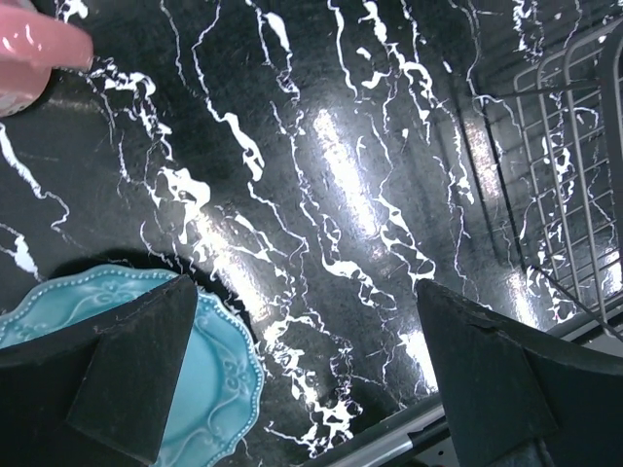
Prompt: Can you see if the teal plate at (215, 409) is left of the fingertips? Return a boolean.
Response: true

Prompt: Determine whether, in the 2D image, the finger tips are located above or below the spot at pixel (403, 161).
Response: below

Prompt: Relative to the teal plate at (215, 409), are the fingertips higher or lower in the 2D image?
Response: higher

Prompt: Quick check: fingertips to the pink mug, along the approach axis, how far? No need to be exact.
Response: 3 in

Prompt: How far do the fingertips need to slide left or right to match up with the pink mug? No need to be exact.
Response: 4 in left

